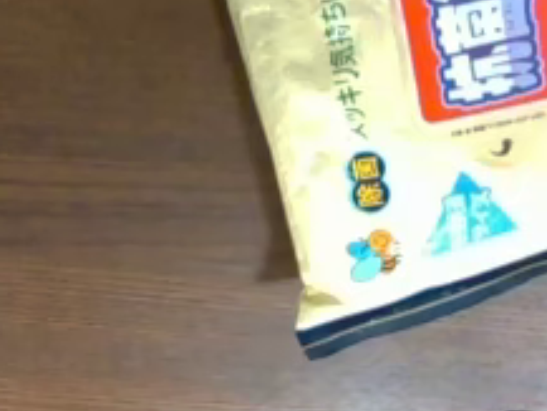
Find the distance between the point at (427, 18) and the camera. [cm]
Depth: 25.8 cm.
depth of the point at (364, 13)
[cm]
Close to 25.8 cm.
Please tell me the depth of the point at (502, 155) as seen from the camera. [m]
Roughly 0.270 m from the viewpoint.
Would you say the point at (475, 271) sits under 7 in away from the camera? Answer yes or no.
No
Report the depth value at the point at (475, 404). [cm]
Close to 34.2 cm.
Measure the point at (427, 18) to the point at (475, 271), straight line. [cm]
Estimated: 8.4 cm.
